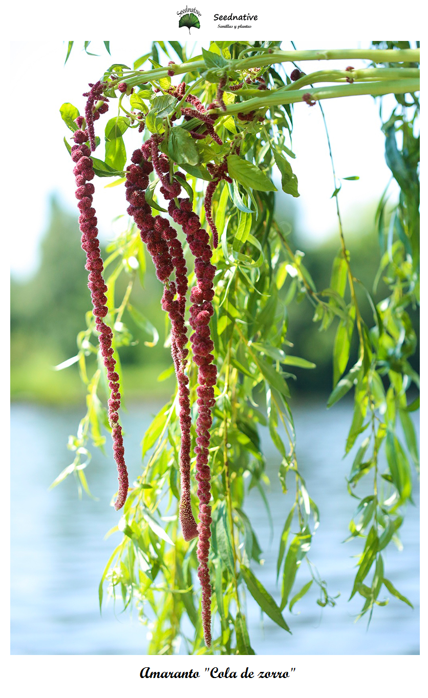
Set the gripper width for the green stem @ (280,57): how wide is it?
Edge to edge, the green stem @ (280,57) spans 9 millimeters.
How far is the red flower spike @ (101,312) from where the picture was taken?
The red flower spike @ (101,312) lies at roughly 720 millimeters from the camera.
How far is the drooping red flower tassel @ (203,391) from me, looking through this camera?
In camera coordinates, the drooping red flower tassel @ (203,391) has a depth of 697 millimeters.
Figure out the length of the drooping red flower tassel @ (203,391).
End to end, the drooping red flower tassel @ (203,391) spans about 360 millimeters.
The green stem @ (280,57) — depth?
The depth at the green stem @ (280,57) is 734 millimeters.
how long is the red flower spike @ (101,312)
Tip to tip, the red flower spike @ (101,312) measures about 344 millimeters.
